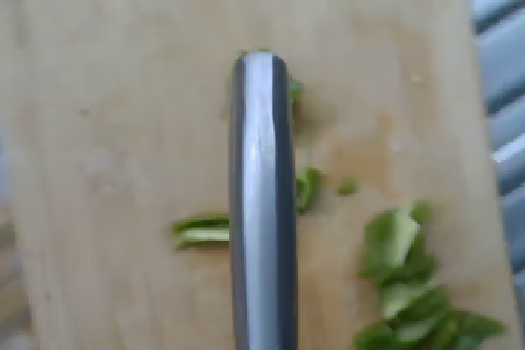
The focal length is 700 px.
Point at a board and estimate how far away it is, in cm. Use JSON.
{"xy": [108, 68], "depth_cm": 33.6}
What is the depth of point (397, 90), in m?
0.344
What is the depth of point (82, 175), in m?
0.338
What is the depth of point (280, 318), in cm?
15.5
